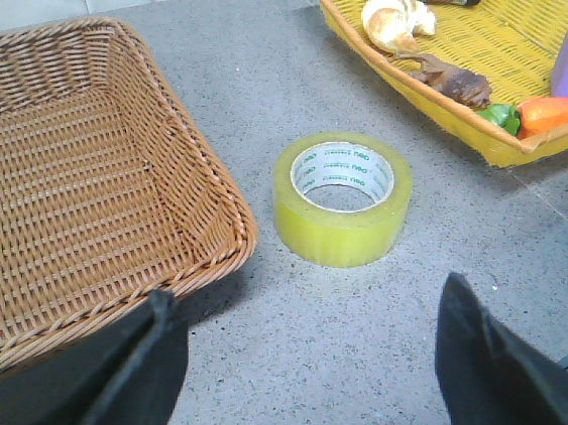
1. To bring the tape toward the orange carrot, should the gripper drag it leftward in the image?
no
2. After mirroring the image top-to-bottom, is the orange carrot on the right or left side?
right
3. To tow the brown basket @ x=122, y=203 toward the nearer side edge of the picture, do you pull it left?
yes
